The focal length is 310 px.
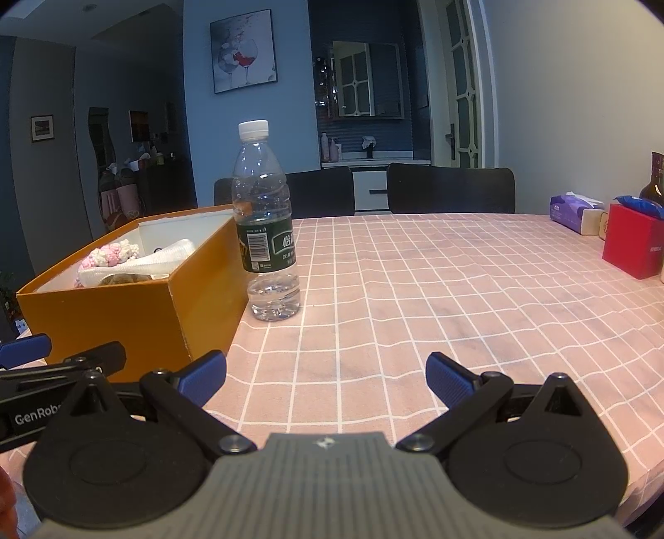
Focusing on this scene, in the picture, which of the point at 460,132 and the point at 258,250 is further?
the point at 460,132

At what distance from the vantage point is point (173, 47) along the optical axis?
93.46 inches

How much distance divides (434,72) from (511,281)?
194.6cm

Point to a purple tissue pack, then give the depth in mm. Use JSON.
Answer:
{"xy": [575, 212], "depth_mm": 611}

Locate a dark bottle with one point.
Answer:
(655, 180)

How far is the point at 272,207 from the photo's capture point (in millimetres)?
310

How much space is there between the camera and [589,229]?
58.7 centimetres

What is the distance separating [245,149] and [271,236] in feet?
0.317

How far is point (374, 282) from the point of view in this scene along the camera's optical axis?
0.438 metres

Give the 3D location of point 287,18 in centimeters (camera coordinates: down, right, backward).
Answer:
(-173.8, -28.1, -152.0)

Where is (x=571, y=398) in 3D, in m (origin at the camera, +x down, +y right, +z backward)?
(0.034, 0.068, -0.064)

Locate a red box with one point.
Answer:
[633, 241]

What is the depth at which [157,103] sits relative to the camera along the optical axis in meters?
2.942

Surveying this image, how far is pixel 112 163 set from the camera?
232.7 centimetres

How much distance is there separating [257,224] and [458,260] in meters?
0.348

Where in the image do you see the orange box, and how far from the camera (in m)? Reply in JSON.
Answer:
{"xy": [125, 315], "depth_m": 0.200}

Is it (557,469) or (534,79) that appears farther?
(534,79)

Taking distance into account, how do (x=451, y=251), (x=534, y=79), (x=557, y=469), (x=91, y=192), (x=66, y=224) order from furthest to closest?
1. (x=91, y=192)
2. (x=66, y=224)
3. (x=534, y=79)
4. (x=451, y=251)
5. (x=557, y=469)

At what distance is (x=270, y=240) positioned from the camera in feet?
1.043

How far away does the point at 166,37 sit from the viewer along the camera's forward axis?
2.112 metres

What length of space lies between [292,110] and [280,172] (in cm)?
180.5
